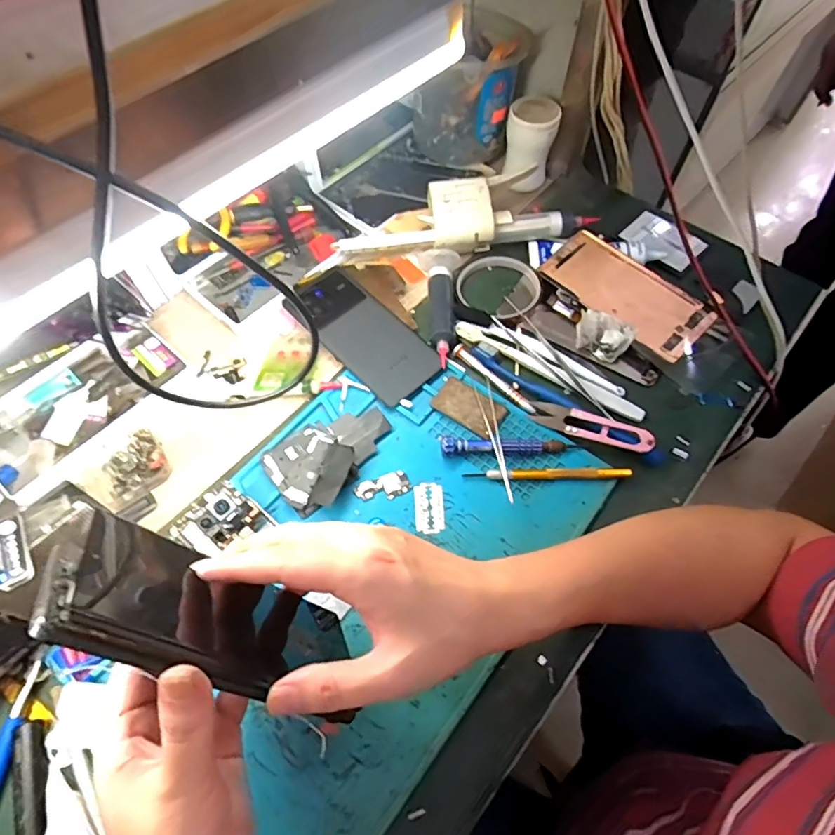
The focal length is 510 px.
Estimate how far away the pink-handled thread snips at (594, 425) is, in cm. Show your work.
Opposite edges: (536, 413), (656, 443)
Actual span parallel to the image plane ~ 10.5 cm
Apparent span = sqrt((656 - 536)**2 + (443 - 413)**2) = 124 px
Depth = focal length * actual span / apparent span = 510 * 10.5 / 124 = 43.2 cm
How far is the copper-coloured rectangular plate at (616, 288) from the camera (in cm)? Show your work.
Opposite edges: (558, 250), (697, 341)
Actual span parallel to the image plane ~ 16.3 cm
Apparent span = sqrt((697 - 558)**2 + (341 - 250)**2) = 166 px
Depth = focal length * actual span / apparent span = 510 * 16.3 / 166 = 50.1 cm
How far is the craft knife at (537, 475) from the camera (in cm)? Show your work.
Opposite edges: (463, 476), (633, 473)
Actual span parallel to the image plane ~ 14.0 cm
Apparent span = sqrt((633 - 463)**2 + (476 - 473)**2) = 170 px
Depth = focal length * actual span / apparent span = 510 * 14.0 / 170 = 42.0 cm
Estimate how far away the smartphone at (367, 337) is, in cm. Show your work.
Opposite edges: (307, 280), (420, 387)
Actual span parallel to the image plane ~ 15.0 cm
Apparent span = sqrt((420 - 307)**2 + (387 - 280)**2) = 156 px
Depth = focal length * actual span / apparent span = 510 * 15.0 / 156 = 49.0 cm
